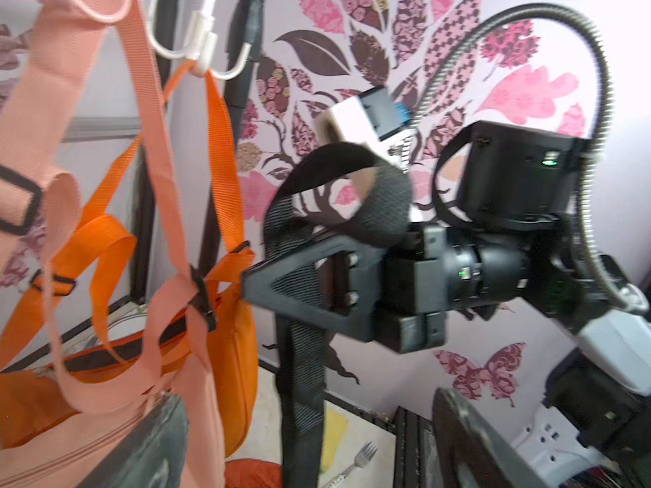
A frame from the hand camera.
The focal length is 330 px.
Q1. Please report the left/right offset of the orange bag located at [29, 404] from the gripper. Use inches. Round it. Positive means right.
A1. -10

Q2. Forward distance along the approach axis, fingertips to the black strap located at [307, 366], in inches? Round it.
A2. 3

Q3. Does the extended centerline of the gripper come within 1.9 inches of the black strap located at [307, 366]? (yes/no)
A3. No.

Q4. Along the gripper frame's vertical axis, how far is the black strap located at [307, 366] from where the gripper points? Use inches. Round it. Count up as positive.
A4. -3

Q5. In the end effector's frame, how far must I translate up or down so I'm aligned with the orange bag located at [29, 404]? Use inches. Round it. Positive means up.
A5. -8

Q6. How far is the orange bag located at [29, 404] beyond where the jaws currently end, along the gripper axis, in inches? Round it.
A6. 6

